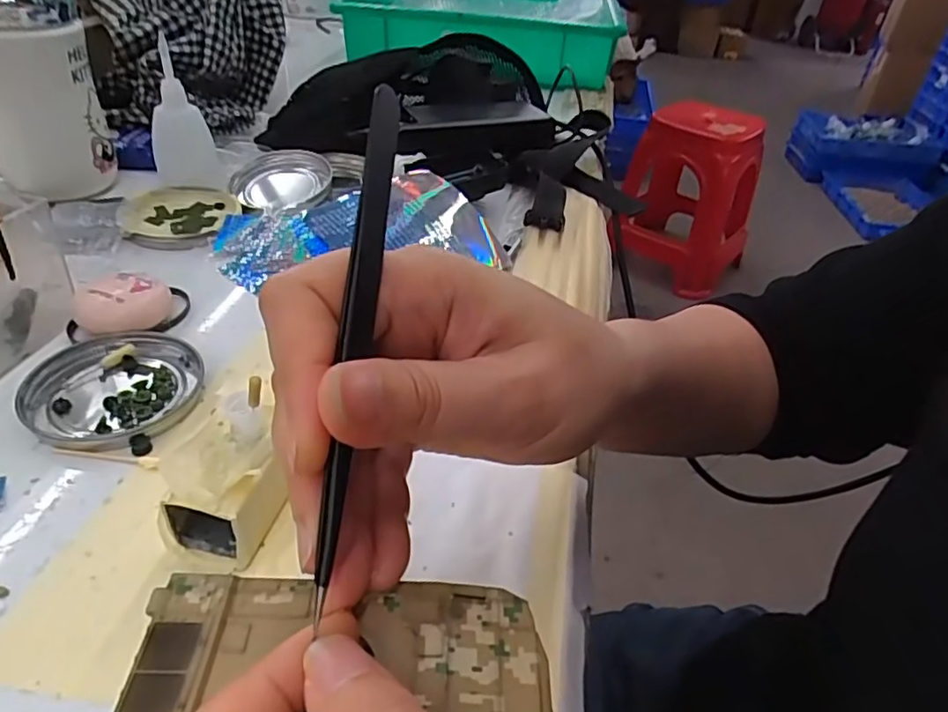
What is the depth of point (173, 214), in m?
0.446
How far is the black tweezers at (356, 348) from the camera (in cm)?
15.5
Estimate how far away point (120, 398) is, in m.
0.303
